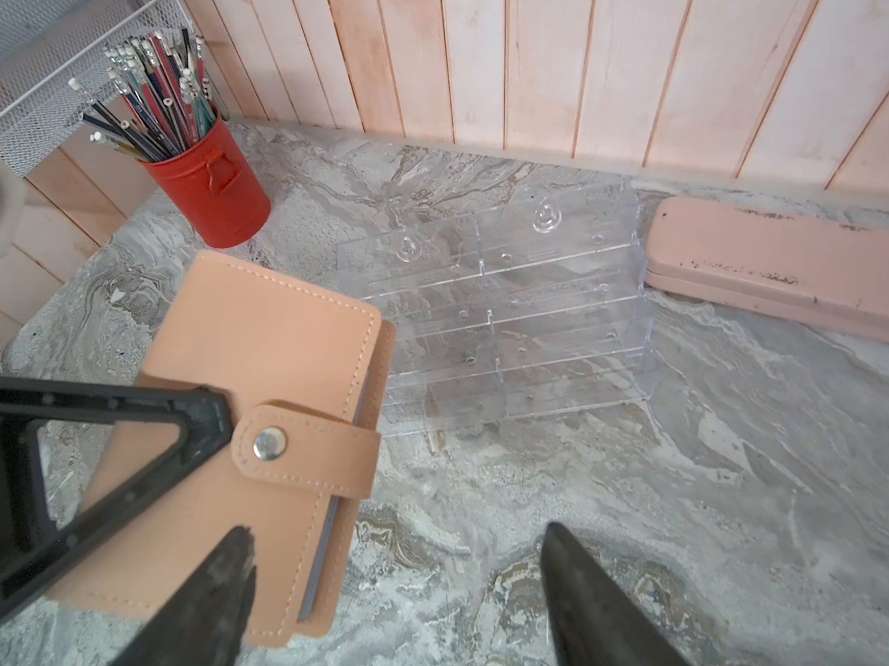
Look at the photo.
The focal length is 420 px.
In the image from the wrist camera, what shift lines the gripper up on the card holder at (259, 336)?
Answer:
Correction is 0.047 m left and 0.020 m up.
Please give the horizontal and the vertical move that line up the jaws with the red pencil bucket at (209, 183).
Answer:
Just 0.198 m left and 0.007 m up.
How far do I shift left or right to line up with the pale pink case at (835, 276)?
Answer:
0.287 m right to line up with the pale pink case.
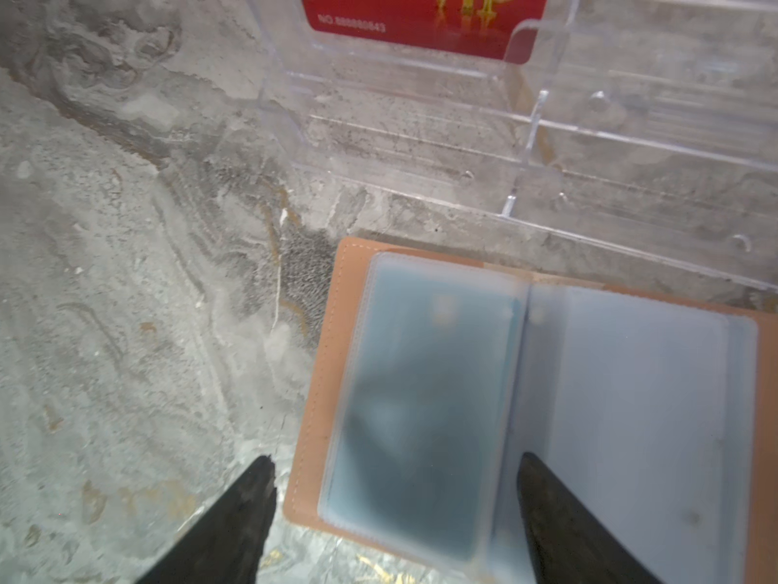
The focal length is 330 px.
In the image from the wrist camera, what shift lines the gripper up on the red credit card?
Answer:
Correction is 0.024 m right and 0.112 m up.
